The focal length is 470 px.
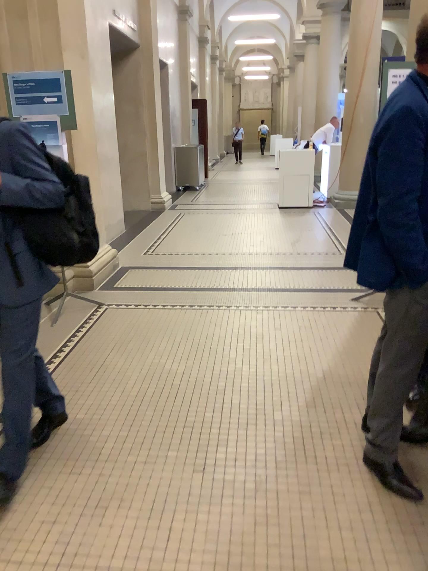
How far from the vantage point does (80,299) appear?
4.12 meters

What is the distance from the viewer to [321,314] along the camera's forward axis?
373cm

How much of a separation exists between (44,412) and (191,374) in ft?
3.04

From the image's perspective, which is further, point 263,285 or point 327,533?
point 263,285

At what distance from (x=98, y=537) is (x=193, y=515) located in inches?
14.0

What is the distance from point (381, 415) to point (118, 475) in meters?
1.14

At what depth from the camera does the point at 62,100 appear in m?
3.56

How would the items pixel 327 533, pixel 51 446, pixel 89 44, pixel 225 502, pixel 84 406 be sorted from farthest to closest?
pixel 89 44
pixel 84 406
pixel 51 446
pixel 225 502
pixel 327 533

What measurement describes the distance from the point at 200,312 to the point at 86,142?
6.41 feet

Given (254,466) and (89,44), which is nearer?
(254,466)

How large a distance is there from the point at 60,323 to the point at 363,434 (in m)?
2.44

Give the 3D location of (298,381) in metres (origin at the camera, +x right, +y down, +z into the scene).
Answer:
(0.49, 0.59, 2.74)

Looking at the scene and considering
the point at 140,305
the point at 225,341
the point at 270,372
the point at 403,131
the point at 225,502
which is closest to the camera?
the point at 403,131

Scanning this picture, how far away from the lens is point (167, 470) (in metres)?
2.05

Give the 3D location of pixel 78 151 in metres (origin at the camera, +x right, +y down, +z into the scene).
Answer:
(-1.23, -1.16, 4.30)

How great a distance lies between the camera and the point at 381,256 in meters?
1.76

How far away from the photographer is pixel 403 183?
157cm

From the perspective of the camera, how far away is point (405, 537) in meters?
1.68

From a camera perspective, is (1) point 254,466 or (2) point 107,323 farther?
(2) point 107,323

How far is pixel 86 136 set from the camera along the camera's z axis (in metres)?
4.39

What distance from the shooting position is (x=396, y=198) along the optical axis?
1.60 m

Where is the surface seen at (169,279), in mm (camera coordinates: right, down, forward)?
(-420, -4, 4559)

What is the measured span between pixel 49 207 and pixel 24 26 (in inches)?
103
